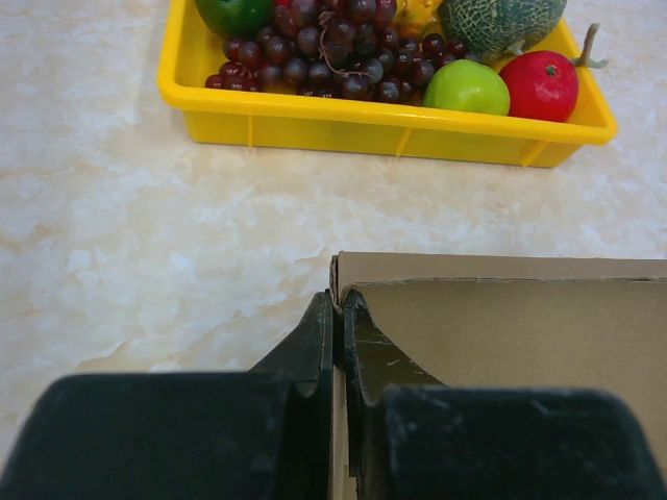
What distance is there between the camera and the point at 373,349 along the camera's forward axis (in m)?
0.09

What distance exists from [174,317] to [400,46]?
30.2 centimetres

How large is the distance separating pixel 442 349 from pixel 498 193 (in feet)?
0.79

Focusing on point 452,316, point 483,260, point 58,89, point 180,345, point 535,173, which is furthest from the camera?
point 535,173

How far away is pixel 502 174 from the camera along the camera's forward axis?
0.38 m

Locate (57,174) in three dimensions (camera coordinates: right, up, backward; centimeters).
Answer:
(-20.5, 5.6, -29.4)

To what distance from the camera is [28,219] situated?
27.5cm

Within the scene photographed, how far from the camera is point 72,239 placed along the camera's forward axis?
10.80 inches

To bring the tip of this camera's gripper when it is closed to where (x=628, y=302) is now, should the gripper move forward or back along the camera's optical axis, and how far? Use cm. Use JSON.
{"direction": "forward", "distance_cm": 3.8}

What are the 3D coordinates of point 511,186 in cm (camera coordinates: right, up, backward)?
(16.0, 5.9, -37.6)

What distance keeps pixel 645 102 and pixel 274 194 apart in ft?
1.53

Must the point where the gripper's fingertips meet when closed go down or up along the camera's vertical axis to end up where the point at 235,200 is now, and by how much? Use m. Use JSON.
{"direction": "up", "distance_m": 0.058}

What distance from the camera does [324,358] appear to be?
0.09 m

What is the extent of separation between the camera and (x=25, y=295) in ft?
0.83

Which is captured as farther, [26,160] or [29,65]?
[29,65]

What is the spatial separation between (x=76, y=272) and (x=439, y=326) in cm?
23.5

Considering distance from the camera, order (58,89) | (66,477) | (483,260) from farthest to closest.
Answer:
(58,89) > (483,260) > (66,477)

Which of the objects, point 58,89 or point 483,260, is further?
point 58,89

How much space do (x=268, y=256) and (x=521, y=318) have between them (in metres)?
0.18

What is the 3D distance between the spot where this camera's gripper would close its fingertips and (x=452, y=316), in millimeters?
53

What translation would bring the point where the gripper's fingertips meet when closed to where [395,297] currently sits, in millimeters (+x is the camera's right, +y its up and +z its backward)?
(22, 0, -17)

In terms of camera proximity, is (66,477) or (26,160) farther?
(26,160)

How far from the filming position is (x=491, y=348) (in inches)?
6.93

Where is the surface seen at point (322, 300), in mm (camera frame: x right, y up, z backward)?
(-5, -17, -135)

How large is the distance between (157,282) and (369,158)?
19.9 centimetres

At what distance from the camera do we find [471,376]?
0.18 meters

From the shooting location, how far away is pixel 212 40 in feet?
1.23
